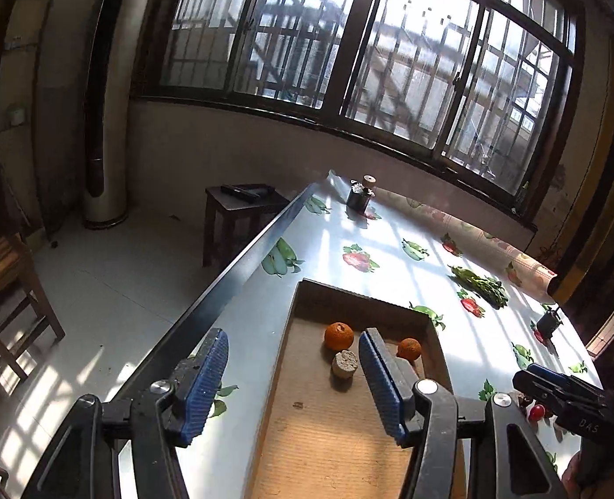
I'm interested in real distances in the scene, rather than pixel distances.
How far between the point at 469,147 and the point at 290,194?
3.453 feet

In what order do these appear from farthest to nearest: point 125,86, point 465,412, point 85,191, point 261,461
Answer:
point 85,191
point 125,86
point 261,461
point 465,412

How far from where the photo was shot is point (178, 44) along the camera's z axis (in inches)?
51.72

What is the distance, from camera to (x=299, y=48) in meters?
1.20

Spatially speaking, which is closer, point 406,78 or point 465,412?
point 465,412

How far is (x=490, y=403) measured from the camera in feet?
0.20

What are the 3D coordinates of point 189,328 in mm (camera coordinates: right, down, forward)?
(-128, 85, 266)

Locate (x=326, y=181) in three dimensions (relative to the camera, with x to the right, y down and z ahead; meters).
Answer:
(0.052, -0.182, 0.706)

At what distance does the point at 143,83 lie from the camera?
1.32 m

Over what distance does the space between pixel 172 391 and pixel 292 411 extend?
0.655 feet

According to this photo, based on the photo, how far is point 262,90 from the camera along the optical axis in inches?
53.87

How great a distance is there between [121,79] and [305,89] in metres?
1.10

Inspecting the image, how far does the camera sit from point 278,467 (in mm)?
179

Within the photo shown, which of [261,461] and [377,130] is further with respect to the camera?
[377,130]

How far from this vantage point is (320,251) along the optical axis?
496mm

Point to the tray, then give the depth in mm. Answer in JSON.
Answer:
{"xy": [331, 472], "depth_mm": 184}

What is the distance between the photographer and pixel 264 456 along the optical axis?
0.19m

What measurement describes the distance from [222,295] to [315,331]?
0.409 ft
